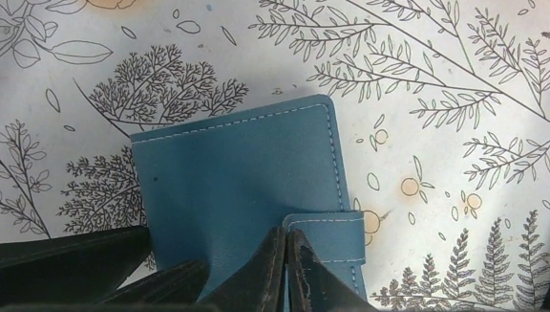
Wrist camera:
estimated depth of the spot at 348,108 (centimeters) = 17
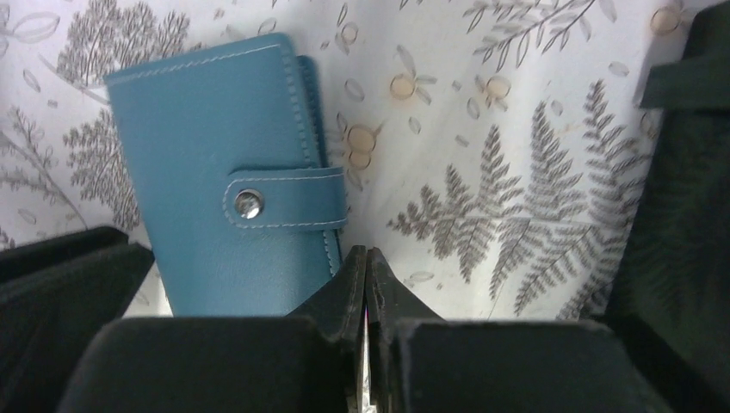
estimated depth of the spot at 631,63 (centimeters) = 13
